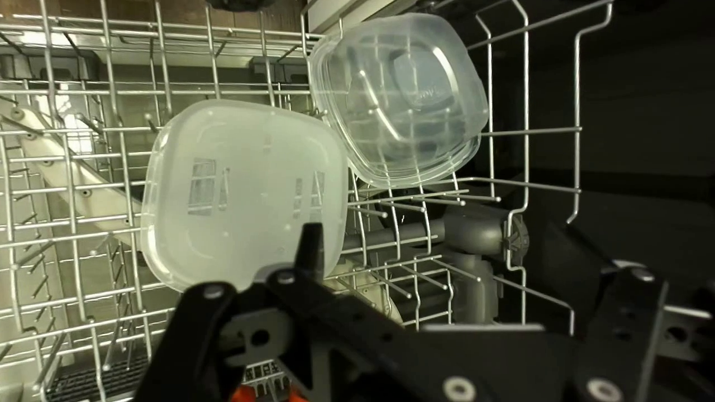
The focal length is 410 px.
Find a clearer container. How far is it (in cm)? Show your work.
Location: (398, 88)
Edge pixels: (370, 20), (431, 180)
Size in pixels = sqrt((431 - 370)**2 + (180 - 20)**2) = 171 px
True size ~ 16.2 cm
Depth = focal length * true size / size in pixels = 410 * 16.2 / 171 = 38.8 cm
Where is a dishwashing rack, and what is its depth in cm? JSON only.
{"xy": [82, 358], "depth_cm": 41.3}
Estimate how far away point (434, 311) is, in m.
0.511
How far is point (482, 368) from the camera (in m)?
0.084
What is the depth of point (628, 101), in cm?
33.7
